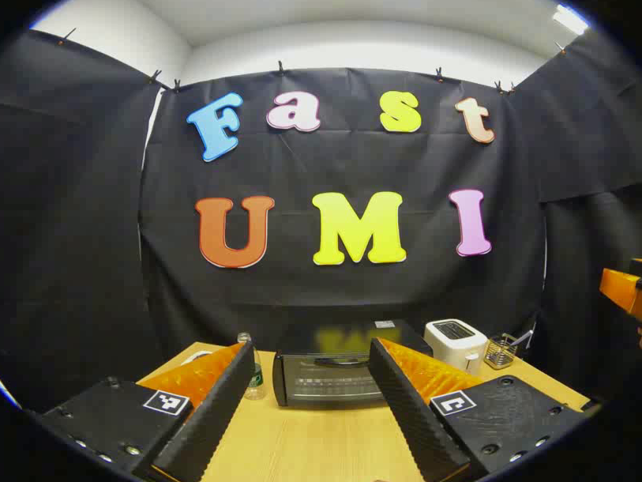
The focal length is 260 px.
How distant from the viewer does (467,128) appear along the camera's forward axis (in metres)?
0.845

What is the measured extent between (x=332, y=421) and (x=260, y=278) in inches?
23.80

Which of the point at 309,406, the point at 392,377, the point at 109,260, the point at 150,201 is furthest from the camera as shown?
the point at 150,201

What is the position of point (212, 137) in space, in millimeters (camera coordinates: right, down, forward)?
(-455, -490, 910)

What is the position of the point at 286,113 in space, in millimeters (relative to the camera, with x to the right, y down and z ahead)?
(-145, -610, 933)

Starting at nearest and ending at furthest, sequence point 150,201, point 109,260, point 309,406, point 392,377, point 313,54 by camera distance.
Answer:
point 392,377
point 309,406
point 109,260
point 150,201
point 313,54

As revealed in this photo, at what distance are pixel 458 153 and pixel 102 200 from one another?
4.451 feet

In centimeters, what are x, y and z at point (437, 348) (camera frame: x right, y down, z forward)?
(29.1, 30.6, 52.7)

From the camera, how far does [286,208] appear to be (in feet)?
2.998

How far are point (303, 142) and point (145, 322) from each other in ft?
3.387

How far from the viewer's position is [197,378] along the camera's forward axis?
8.9 centimetres

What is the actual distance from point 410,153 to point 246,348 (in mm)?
982

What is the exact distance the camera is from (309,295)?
0.877 metres

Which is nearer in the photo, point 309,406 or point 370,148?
point 309,406

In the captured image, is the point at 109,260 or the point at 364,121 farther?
the point at 364,121

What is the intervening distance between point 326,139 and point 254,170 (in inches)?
12.51

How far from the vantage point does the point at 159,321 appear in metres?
0.826

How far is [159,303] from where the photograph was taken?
0.842 meters

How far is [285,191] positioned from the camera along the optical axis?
0.919 meters

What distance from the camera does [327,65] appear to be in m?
0.977

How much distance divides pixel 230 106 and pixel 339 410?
50.86 inches

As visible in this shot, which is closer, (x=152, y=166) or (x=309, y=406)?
(x=309, y=406)

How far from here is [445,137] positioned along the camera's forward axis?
2.850ft
